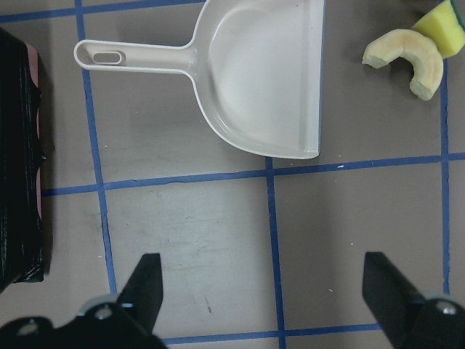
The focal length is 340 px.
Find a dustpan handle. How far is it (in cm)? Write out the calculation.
Location: (94, 54)
Endpoints: (74, 54), (196, 59)
Span in the image = √((196 − 74)² + (59 − 54)²) = 122 px
True span ≈ 13.7 cm
Depth = focal length × true span / span in the image = 340 × 13.7 / 122 = 38.2 cm
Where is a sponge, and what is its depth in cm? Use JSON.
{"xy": [441, 25], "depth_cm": 40.2}
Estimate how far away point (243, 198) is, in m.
0.475
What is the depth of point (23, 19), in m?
0.456
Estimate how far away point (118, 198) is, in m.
0.479
